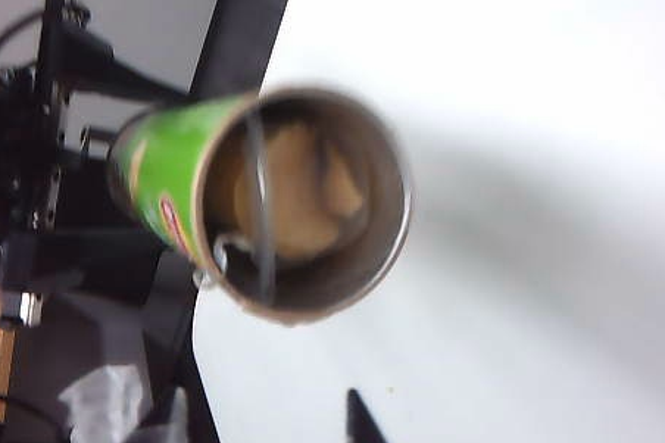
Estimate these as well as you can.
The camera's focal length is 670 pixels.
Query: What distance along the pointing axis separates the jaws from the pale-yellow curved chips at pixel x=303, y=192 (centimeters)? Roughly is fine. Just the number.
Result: 11
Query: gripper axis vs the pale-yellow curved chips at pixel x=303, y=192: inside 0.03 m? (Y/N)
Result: N.
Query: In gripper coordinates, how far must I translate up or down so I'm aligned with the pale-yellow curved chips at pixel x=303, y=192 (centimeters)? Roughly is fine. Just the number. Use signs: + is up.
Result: -4
